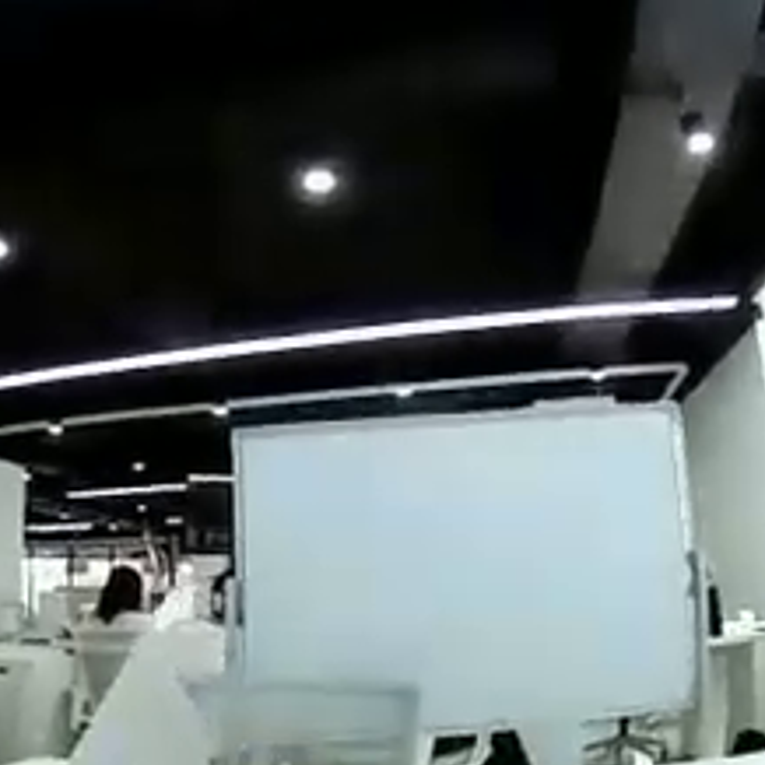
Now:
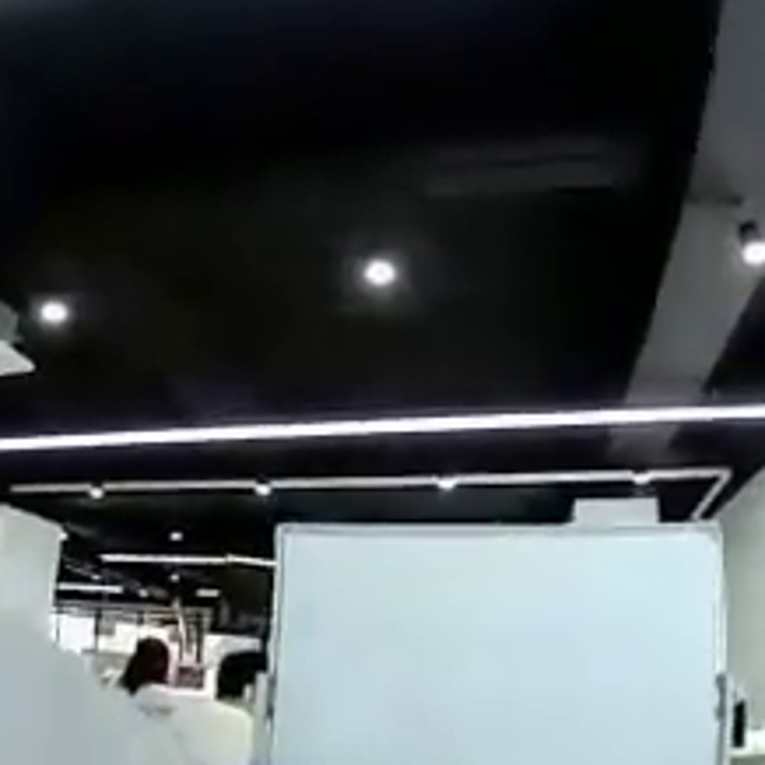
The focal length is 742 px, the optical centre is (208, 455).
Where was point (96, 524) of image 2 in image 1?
[59, 462]
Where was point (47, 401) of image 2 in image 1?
out of view
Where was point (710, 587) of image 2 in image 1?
[673, 471]
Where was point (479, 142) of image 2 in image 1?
[410, 46]
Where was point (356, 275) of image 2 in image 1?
[295, 187]
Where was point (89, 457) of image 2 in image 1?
[44, 395]
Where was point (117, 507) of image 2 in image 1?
[78, 442]
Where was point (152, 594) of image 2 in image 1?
[122, 527]
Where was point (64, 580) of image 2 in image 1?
[33, 522]
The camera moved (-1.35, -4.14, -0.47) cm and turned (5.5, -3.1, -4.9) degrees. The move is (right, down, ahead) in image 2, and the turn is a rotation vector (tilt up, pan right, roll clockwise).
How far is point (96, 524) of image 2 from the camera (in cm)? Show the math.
In image 1: (59, 462)
Lens distortion: small
With the camera's turn undone = (59, 462) rotated by (-5.5, 3.1, 4.9) degrees = (97, 522)
Parallax in y = 522 - 524 = -2 px, too small to triangulate
Estimated depth ~ 531.5 cm
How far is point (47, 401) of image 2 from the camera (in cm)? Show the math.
In image 1: out of view, so can't triangulate
Estimated depth ~ 488.3 cm
